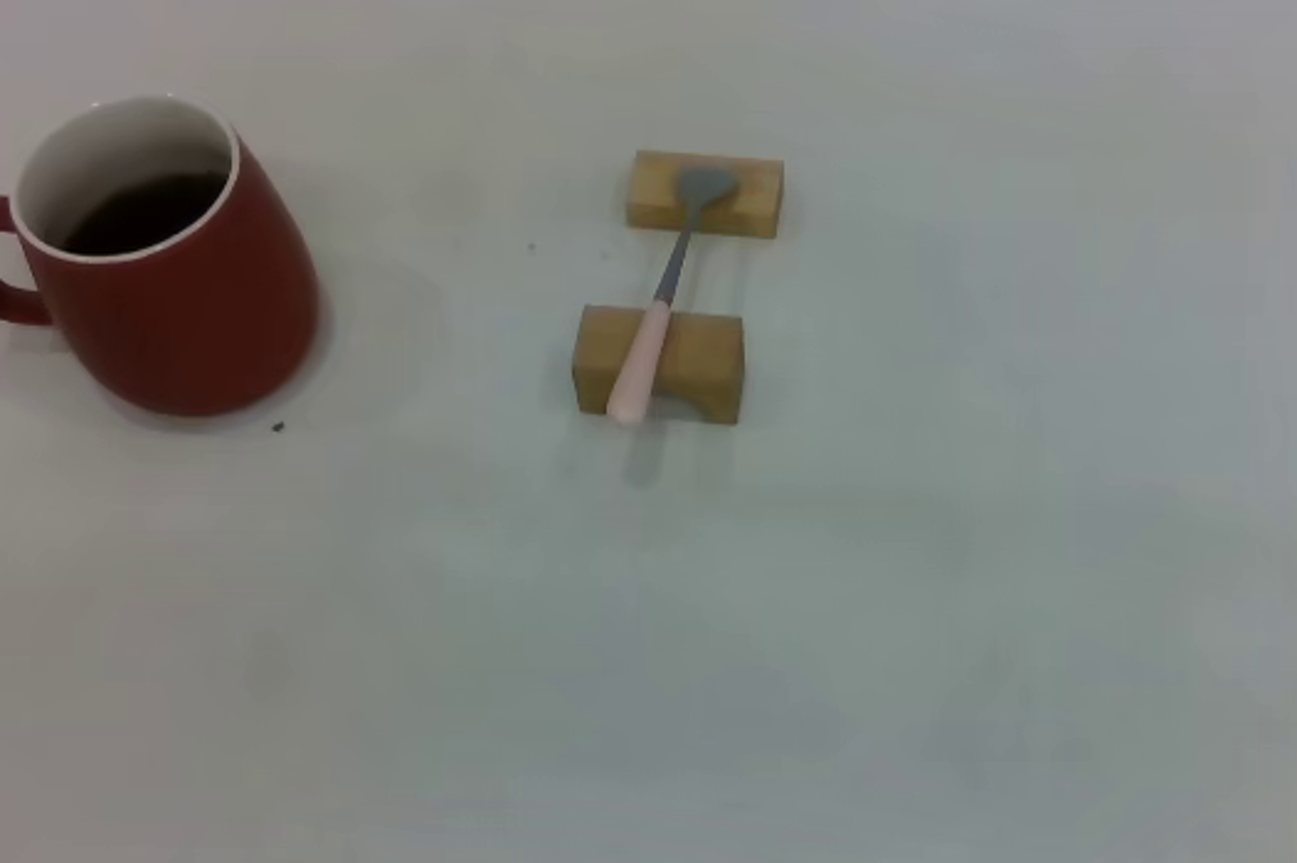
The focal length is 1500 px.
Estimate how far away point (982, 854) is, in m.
0.488
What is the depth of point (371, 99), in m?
0.649
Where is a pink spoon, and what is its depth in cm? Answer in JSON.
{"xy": [654, 324], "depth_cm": 54.4}
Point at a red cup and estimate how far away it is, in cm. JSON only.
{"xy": [181, 282], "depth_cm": 51.5}
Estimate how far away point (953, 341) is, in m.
0.587
